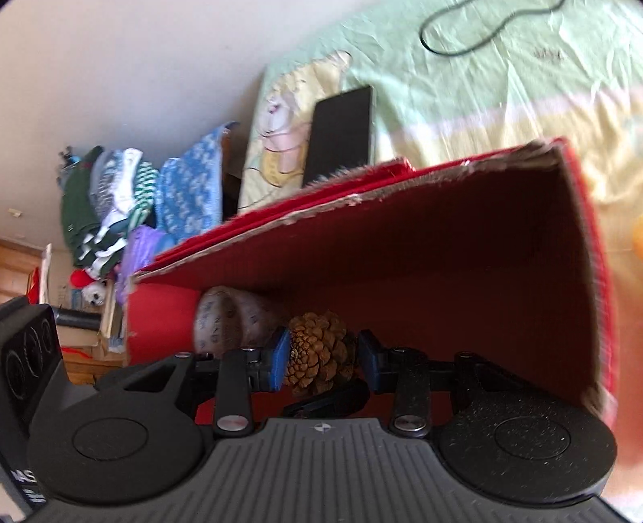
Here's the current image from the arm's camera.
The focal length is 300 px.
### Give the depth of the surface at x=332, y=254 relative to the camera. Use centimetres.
around 16.9cm

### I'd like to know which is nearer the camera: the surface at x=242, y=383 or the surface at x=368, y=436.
the surface at x=368, y=436

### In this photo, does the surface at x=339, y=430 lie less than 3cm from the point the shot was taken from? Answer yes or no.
no

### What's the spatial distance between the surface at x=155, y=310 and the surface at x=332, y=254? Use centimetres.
around 17.7cm

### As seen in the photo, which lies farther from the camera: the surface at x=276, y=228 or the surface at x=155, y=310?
the surface at x=155, y=310

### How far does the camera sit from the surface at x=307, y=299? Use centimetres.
around 26.6cm

